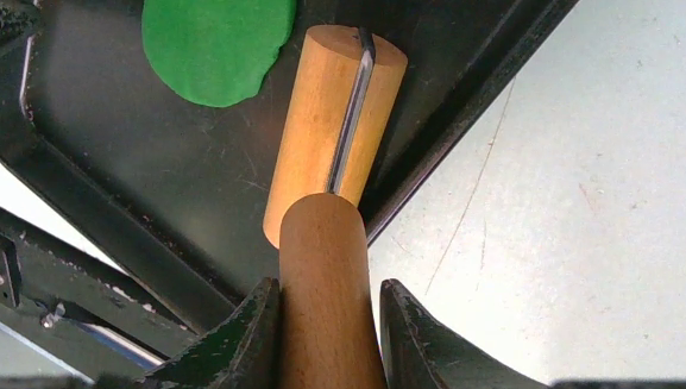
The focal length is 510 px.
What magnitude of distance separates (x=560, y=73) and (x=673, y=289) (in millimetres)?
99

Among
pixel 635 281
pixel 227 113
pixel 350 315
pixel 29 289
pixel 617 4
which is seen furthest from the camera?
pixel 29 289

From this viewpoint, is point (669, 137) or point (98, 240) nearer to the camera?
point (669, 137)

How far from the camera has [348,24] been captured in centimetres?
21.6

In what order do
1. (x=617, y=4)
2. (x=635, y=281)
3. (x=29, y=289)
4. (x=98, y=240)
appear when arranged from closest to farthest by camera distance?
(x=617, y=4), (x=635, y=281), (x=98, y=240), (x=29, y=289)

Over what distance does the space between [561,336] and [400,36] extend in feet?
0.500

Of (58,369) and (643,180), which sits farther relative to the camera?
(58,369)

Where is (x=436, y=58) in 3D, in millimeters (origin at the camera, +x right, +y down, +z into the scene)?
(37, -54, 207)

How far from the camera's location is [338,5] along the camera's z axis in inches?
8.46

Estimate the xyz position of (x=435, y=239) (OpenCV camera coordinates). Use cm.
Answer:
(4.4, 2.2, 24.1)

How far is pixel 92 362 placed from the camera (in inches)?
16.15

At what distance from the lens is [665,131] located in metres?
0.184

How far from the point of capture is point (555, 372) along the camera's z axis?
0.242m

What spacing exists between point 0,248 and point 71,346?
0.318ft

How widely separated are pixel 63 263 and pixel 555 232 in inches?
13.44

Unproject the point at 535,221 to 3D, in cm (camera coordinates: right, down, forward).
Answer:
(8.2, 1.2, 21.7)

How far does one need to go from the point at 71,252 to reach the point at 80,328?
70 mm

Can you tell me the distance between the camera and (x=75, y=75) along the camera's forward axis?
0.294 m

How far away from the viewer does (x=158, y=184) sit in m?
0.302

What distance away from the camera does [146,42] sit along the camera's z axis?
0.853ft

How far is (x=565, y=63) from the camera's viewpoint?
0.189 meters

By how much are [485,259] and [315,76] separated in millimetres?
115
